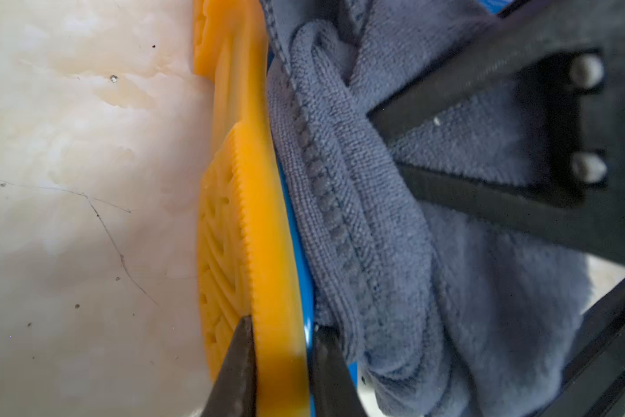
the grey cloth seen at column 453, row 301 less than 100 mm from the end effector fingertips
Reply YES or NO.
YES.
